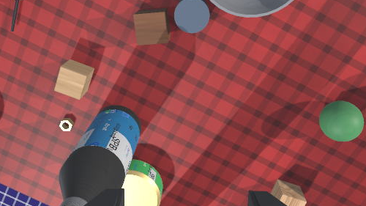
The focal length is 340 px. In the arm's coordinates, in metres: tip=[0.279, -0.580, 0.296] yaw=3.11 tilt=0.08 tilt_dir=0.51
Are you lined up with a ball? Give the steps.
Ball: at (341, 121)
Spot straight below the gripper: (195, 51)
Offset right in the image ≈ 0.175 m
Offset up in the image ≈ -0.067 m
Image right, in the arm's axes = (cos(yaw), sin(yaw)) = (cos(3.11), sin(3.11)) = (-1.000, 0.032)
Image up, in the arm's axes = (-sin(yaw), cos(yaw)) = (-0.032, -1.000)
Move = offset right × image right + offset up × image up = 0.175 × (-1.000, 0.032) + (-0.067) × (-0.032, -1.000) = (-0.173, 0.073) m
Goal = tip + move = (0.279, -0.580) + (-0.173, 0.073) = (0.106, -0.507) m
Length of the move = √((-0.173)² + 0.073²) = 0.188 m
Lined up (within 0.02 m)? 0.188 ≥ 0.02, so no
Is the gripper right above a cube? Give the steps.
Cube: at (152, 26)
Spot straight below the gripper: (195, 51)
Offset right in the image ≈ -0.051 m
Offset up in the image ≈ 0.037 m
Image right, in the arm's axes = (cos(yaw), sin(yaw)) = (cos(3.11), sin(3.11)) = (-1.000, 0.032)
Image up, in the arm's axes = (-sin(yaw), cos(yaw)) = (-0.032, -1.000)
Move = offset right × image right + offset up × image up = -0.051 × (-1.000, 0.032) + 0.037 × (-0.032, -1.000) = (0.050, -0.039) m
Goal = tip + move = (0.279, -0.580) + (0.050, -0.039) = (0.329, -0.619) m
Length of the move = √(0.050² + (-0.039)²) = 0.063 m
Lined up (within 0.02 m)? 0.063 ≥ 0.02, so no
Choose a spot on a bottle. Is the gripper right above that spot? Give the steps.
Bottle: at (99, 159)
Spot straight below the gripper: (195, 51)
Offset right in the image ≈ -0.093 m
Offset up in the image ≈ -0.083 m
Image right, in the arm's axes = (cos(yaw), sin(yaw)) = (cos(3.11), sin(3.11)) = (-1.000, 0.032)
Image up, in the arm's axes = (-sin(yaw), cos(yaw)) = (-0.032, -1.000)
Move = offset right × image right + offset up × image up = -0.093 × (-1.000, 0.032) + (-0.083) × (-0.032, -1.000) = (0.096, 0.080) m
Goal = tip + move = (0.279, -0.580) + (0.096, 0.080) = (0.375, -0.500) m
Length of the move = √(0.096² + 0.080²) = 0.125 m
Lined up (within 0.02 m)? 0.125 ≥ 0.02, so no
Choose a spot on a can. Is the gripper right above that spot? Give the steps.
Can: at (141, 191)
Spot straight below the gripper: (195, 51)
Offset right in the image ≈ -0.067 m
Offset up in the image ≈ -0.191 m
Image right, in the arm's axes = (cos(yaw), sin(yaw)) = (cos(3.11), sin(3.11)) = (-1.000, 0.032)
Image up, in the arm's axes = (-sin(yaw), cos(yaw)) = (-0.032, -1.000)
Move = offset right × image right + offset up × image up = -0.067 × (-1.000, 0.032) + (-0.191) × (-0.032, -1.000) = (0.073, 0.189) m
Goal = tip + move = (0.279, -0.580) + (0.073, 0.189) = (0.352, -0.391) m
Length of the move = √(0.073² + 0.189²) = 0.203 m
Lined up (within 0.02 m)? 0.203 ≥ 0.02, so no
